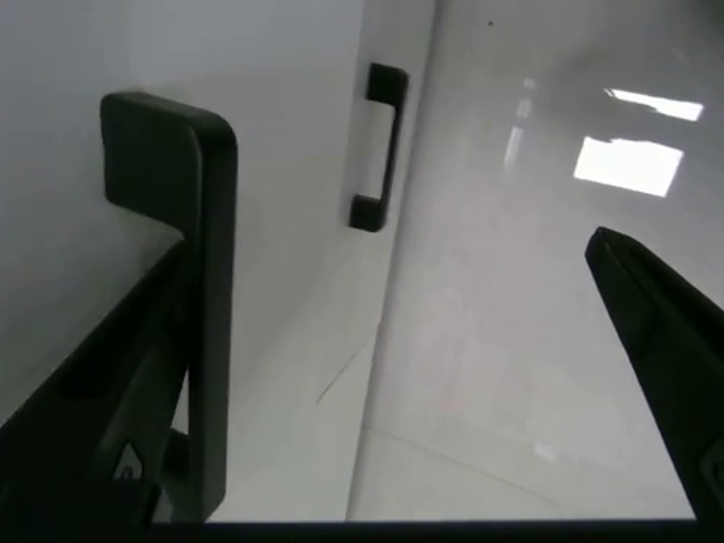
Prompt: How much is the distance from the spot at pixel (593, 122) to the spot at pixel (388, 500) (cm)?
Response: 54.2 cm

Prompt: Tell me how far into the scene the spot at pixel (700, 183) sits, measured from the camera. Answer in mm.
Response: 421 mm

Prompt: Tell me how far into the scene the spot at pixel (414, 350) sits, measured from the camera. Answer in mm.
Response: 581 mm

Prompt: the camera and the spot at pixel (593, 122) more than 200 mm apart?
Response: Yes

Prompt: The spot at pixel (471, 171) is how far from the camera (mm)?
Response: 495 mm

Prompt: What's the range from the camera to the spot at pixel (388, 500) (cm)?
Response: 68.1 cm

